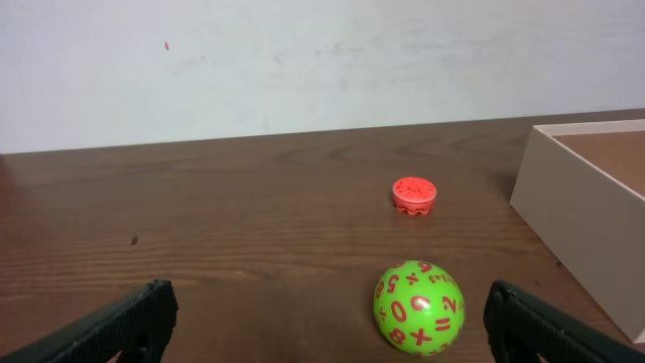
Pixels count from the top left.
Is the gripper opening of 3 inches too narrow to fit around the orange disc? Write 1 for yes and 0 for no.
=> 0
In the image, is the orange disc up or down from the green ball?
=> up
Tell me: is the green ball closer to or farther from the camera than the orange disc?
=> closer
